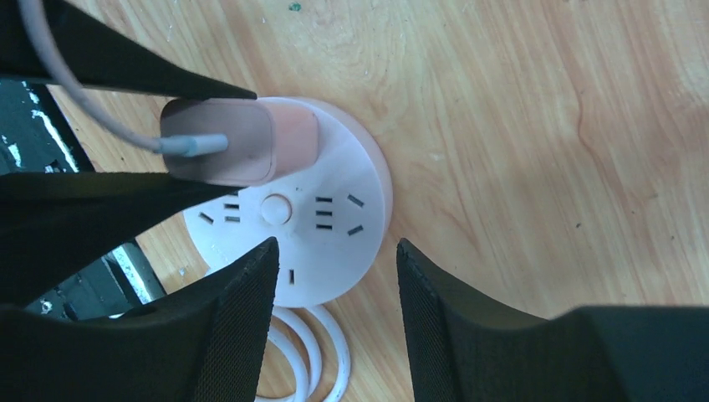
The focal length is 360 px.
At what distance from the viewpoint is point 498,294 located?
0.602 ft

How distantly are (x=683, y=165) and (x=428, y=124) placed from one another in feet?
0.359

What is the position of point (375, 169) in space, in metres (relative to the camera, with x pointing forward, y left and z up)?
(0.155, -0.011, 0.013)

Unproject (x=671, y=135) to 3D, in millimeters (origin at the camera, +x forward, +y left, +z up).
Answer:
(151, -136, 27)

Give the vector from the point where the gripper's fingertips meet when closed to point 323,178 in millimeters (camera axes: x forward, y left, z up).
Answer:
(8, 6, 28)

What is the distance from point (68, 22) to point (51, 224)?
0.042 m

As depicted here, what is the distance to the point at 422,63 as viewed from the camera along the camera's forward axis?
164 mm

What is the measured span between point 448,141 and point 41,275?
153 millimetres

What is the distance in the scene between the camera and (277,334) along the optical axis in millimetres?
215

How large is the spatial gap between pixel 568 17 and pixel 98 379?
189 millimetres

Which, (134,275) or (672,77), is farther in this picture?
(134,275)

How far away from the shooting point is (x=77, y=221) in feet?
0.261

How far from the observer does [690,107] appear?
147 mm

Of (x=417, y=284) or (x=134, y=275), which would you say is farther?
(x=134, y=275)

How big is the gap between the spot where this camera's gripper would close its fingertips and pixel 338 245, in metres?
0.014

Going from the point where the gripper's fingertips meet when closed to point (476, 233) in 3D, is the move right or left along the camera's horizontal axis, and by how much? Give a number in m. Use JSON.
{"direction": "right", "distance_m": 0.068}

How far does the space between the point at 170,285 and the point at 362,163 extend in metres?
0.156

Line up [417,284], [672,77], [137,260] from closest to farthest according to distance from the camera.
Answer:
1. [417,284]
2. [672,77]
3. [137,260]

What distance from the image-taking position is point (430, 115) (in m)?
0.169

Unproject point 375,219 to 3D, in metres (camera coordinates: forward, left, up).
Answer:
(0.158, -0.011, -0.009)

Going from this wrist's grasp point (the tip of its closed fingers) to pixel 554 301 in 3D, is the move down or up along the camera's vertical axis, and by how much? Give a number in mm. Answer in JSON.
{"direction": "down", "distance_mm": 31}

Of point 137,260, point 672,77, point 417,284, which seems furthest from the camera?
point 137,260

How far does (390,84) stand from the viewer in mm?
170

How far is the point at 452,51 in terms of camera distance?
16.1cm

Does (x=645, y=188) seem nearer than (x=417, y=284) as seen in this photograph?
No

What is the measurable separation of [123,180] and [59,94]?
0.158m

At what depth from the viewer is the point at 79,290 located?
0.797 ft
